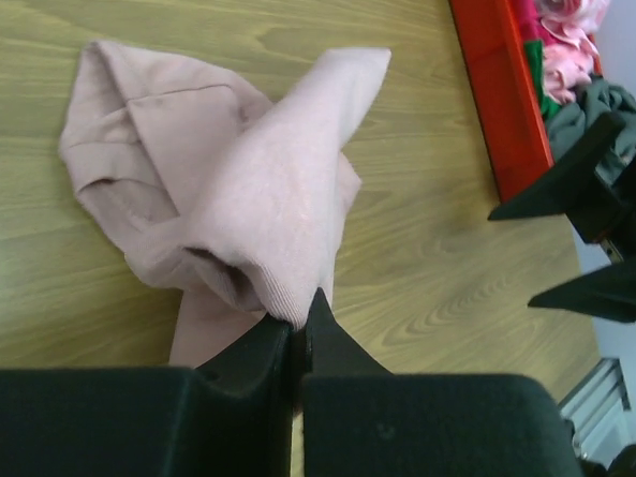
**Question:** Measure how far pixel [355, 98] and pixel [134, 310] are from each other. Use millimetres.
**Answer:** 182

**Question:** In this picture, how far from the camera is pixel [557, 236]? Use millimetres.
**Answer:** 653

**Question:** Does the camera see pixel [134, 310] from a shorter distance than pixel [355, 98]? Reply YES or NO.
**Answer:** NO.

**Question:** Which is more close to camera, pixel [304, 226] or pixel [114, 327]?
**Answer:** pixel [304, 226]

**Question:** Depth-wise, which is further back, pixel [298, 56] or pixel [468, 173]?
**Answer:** pixel [468, 173]

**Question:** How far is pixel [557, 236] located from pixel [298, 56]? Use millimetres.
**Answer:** 506

